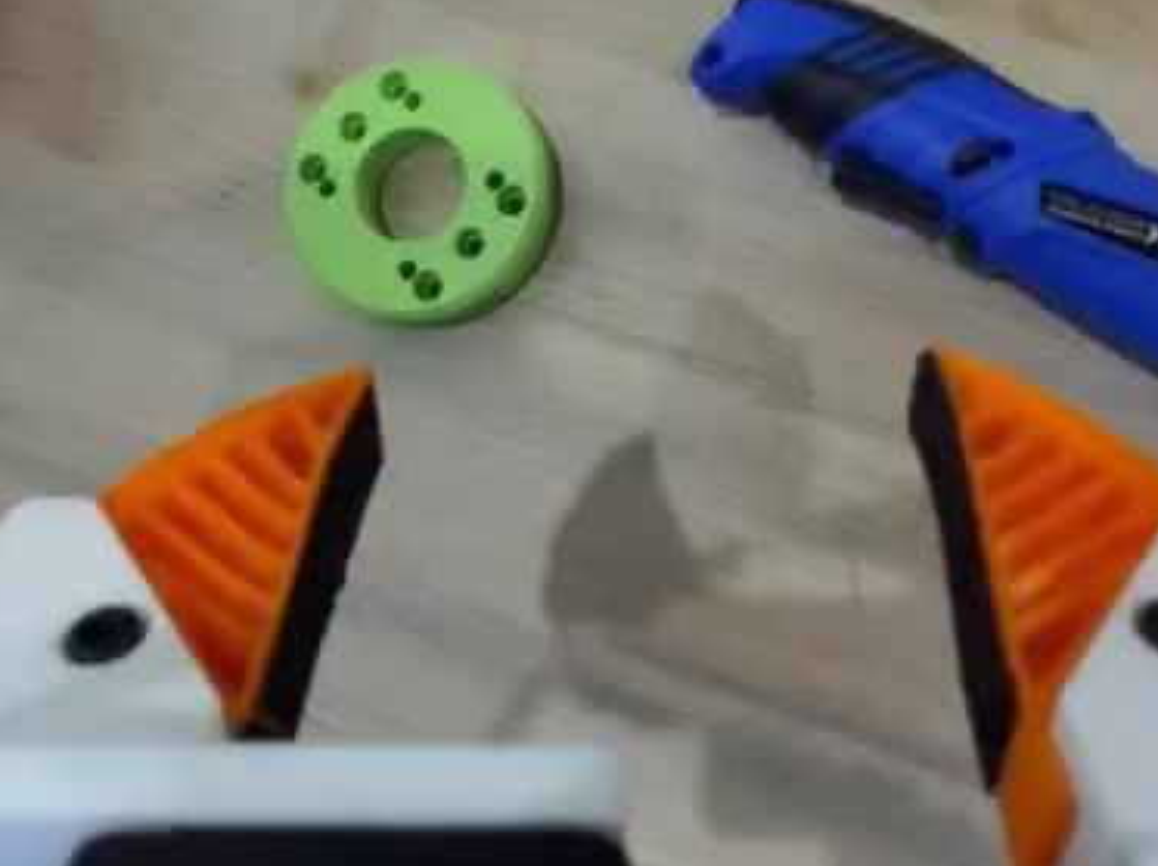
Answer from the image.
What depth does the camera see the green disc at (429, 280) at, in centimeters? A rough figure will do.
About 37 cm from the camera.
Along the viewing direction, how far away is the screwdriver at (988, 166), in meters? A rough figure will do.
About 0.32 m.
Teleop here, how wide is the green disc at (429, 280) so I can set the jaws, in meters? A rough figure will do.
It measures about 0.09 m.
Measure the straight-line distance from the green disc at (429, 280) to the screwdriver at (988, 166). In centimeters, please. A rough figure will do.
approx 18 cm
